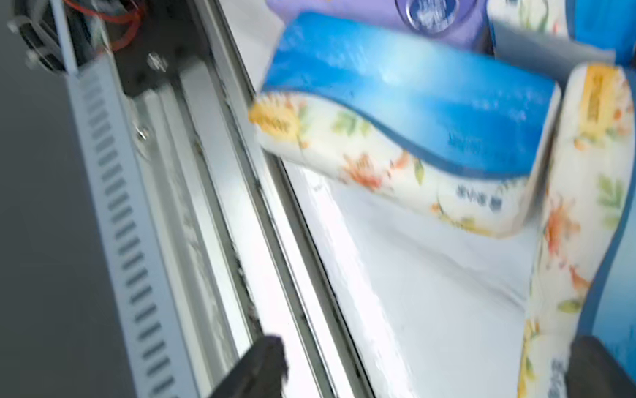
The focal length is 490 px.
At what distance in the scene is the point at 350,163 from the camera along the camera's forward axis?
222 millimetres

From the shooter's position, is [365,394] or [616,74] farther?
[365,394]

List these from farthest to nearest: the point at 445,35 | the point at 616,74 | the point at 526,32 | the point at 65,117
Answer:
the point at 65,117
the point at 445,35
the point at 526,32
the point at 616,74

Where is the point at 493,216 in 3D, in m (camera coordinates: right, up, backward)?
(0.070, -0.007, -0.192)

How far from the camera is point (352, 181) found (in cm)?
22.9

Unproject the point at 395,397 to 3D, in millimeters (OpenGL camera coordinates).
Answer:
(46, -99, -293)

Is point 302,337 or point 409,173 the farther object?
point 302,337

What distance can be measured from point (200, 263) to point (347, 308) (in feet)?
0.345

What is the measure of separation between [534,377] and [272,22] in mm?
276

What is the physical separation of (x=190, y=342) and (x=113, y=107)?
0.174m

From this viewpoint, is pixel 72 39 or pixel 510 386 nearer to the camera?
pixel 510 386

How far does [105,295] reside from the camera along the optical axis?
0.385 metres

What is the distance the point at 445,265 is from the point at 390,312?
0.132 ft

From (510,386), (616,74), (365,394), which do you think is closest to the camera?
(616,74)

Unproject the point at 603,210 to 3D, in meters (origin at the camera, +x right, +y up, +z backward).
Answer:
(0.105, -0.005, -0.168)

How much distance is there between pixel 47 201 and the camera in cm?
42.0

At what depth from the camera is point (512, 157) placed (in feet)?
0.621

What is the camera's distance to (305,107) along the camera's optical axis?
0.232m

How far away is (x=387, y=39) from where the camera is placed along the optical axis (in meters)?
0.222

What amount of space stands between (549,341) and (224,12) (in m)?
0.309

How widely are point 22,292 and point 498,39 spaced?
1.205 feet

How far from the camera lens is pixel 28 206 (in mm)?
427

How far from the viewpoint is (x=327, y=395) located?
1.027ft
